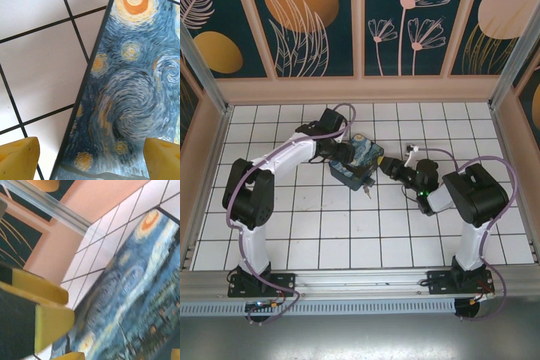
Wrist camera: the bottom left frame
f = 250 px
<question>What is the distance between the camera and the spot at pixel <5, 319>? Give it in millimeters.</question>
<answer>166 mm</answer>
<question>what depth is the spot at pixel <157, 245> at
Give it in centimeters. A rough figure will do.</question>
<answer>17 cm</answer>
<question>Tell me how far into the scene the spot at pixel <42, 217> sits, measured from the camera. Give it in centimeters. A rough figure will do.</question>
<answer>81 cm</answer>
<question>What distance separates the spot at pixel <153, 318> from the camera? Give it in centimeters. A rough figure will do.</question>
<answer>13 cm</answer>
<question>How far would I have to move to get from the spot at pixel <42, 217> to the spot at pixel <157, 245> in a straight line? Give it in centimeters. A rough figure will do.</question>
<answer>69 cm</answer>
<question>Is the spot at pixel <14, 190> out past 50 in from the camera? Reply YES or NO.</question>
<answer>NO</answer>
